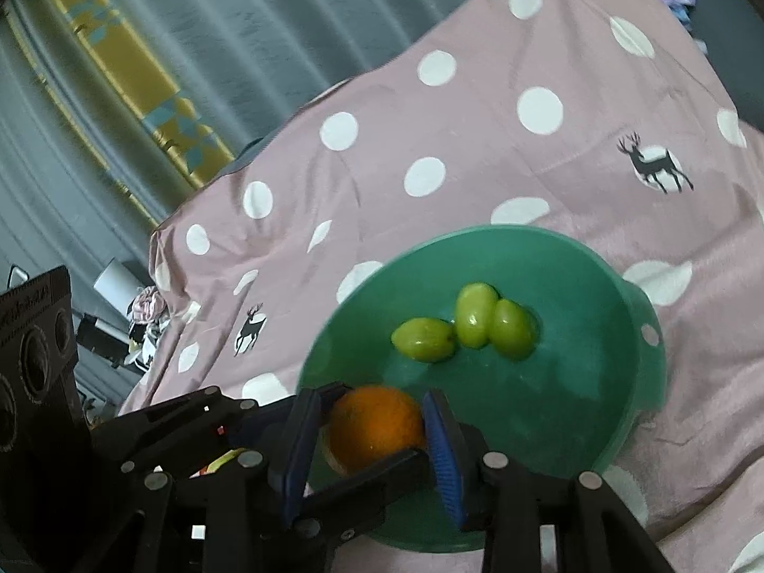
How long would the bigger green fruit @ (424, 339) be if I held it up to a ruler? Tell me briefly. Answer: About 5.1 centimeters, I think.
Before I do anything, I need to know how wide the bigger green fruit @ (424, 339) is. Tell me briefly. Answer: 3.4 centimeters
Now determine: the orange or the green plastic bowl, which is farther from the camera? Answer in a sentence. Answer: My answer is the green plastic bowl.
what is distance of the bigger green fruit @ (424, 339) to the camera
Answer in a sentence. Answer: Its depth is about 24.4 centimeters.
